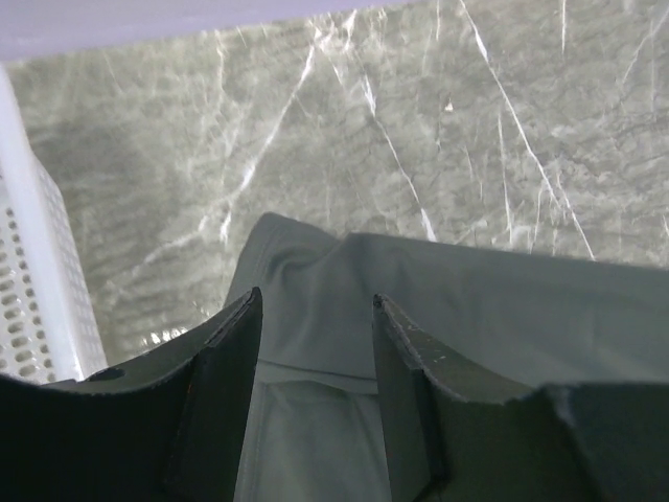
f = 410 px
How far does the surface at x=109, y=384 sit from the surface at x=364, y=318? approximately 22 cm
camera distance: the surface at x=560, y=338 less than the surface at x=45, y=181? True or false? false
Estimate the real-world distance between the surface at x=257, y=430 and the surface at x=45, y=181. approximately 20 cm
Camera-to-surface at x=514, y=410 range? approximately 4 cm
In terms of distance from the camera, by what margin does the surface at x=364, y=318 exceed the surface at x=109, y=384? approximately 21 cm
